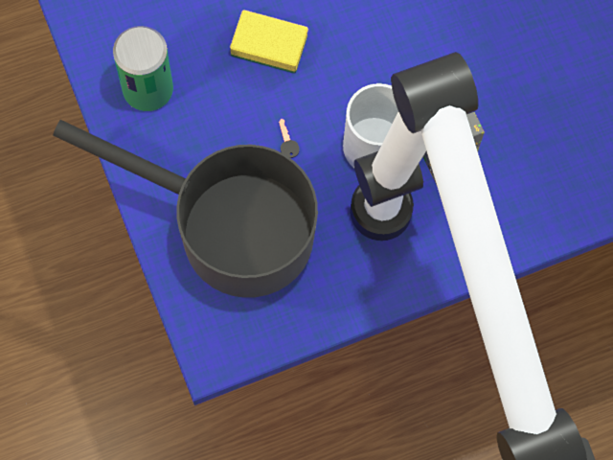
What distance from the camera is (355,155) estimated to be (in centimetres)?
182.3

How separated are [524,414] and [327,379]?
112.4 cm

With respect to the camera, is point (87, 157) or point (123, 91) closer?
point (123, 91)

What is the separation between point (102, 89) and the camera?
1892 millimetres

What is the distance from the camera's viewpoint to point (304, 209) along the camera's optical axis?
184.1cm

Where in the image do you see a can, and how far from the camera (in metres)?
(144,68), 1.770 metres

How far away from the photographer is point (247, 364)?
70.06 inches

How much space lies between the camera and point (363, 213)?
1.808 metres

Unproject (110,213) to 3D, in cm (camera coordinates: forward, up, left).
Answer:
(253.8, 2.9, 34.3)

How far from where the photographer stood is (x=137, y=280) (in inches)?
98.42

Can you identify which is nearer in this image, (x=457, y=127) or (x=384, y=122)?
(x=457, y=127)

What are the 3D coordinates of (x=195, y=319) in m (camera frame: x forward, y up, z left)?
(1.796, -0.111, 0.137)

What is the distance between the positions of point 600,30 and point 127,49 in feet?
2.071

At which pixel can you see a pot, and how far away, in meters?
(231, 212), 1.838 meters

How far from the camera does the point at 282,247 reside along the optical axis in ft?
5.984

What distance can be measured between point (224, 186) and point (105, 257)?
0.714 m

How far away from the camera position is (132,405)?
2430mm

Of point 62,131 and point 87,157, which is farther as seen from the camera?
point 87,157

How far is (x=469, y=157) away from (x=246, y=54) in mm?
603
